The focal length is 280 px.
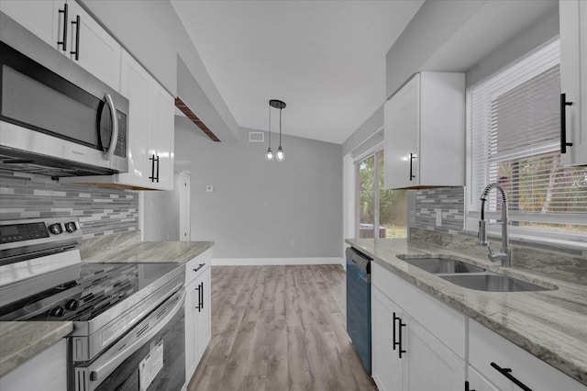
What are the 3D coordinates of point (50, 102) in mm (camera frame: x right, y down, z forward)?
(-921, -353, 1060)

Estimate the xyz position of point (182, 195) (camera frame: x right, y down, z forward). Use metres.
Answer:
(-2.73, 0.01, 6.84)

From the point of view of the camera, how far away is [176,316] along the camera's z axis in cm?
155

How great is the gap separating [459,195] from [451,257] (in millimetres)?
548

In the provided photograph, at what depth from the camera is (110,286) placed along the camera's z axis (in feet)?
3.86

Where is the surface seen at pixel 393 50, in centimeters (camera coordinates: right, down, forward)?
(87, -125, 241)

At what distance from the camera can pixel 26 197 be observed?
1.37 metres

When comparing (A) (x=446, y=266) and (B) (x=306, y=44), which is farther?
(B) (x=306, y=44)

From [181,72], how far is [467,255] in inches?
112

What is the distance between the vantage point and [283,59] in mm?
2871

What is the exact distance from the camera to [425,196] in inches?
99.0

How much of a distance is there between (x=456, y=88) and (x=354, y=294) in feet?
5.77

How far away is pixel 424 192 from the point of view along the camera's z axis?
99.9 inches

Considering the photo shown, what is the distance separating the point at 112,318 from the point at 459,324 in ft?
3.95

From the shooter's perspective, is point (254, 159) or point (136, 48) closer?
point (136, 48)

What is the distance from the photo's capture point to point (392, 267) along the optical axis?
5.04ft

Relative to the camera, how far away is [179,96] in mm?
3262

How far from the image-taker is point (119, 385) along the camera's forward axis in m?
1.01

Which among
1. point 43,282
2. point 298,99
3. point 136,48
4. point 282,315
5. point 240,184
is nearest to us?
point 43,282

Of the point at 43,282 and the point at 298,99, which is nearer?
the point at 43,282

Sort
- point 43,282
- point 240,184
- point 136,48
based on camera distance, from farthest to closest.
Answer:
point 240,184, point 136,48, point 43,282

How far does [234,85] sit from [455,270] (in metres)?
3.26

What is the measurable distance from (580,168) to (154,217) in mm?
6662
